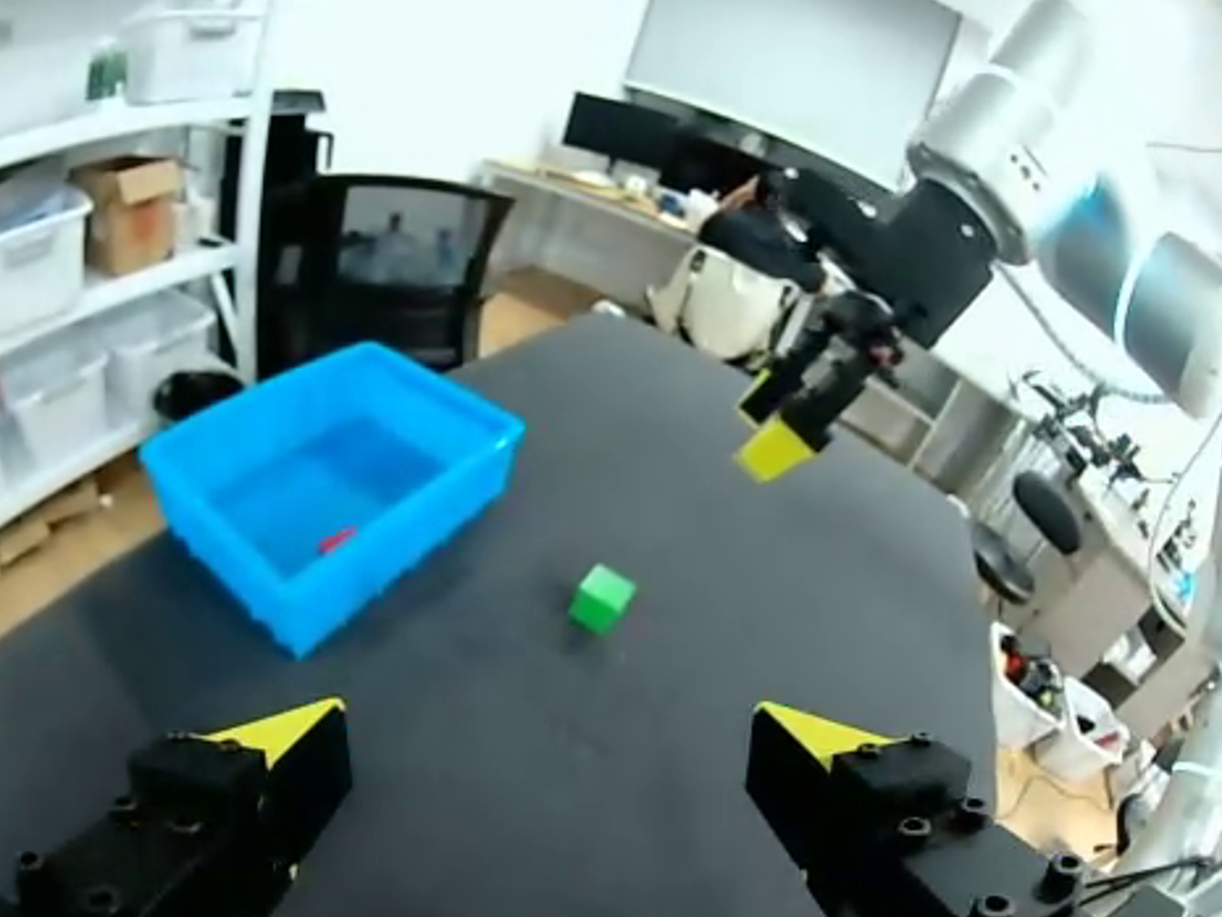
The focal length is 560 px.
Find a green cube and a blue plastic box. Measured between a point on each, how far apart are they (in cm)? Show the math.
Green cube: pixel (605, 592), depth: about 36.3 cm
Blue plastic box: pixel (311, 487), depth: about 39.9 cm
Difference in the image plane: about 23.1 cm
Depth difference = 39.9 - 36.3 = 3.6 cm
Straight-line distance = sqrt(difference in the image plane^2 + depth difference^2) = sqrt(23.1^2 + 3.6^2) = 23.4 cm
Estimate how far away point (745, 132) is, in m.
2.585
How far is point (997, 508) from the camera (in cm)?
207.9
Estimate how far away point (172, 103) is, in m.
0.754
